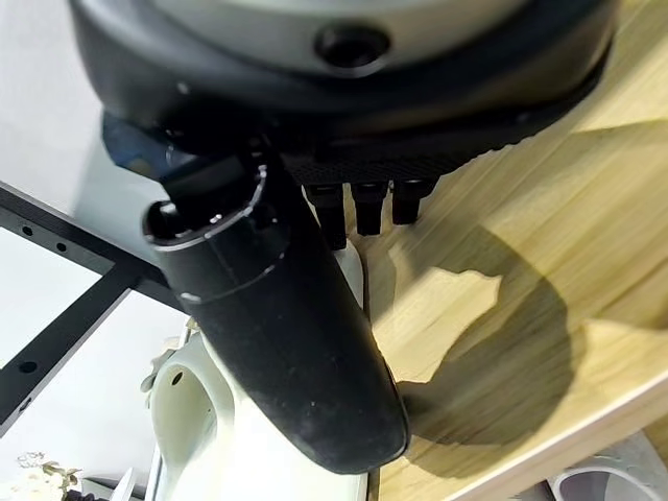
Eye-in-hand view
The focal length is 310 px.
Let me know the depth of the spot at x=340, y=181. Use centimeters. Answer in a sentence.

Its depth is about 7.9 cm.

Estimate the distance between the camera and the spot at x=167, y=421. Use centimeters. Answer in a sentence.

I'd estimate 19.7 cm.

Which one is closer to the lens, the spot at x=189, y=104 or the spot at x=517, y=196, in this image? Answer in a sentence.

I'd say the spot at x=189, y=104.

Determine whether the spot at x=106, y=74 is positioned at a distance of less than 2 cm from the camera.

Nope

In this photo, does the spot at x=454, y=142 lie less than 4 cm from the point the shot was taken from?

Nope

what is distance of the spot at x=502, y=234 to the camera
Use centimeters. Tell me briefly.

About 10.2 cm from the camera.

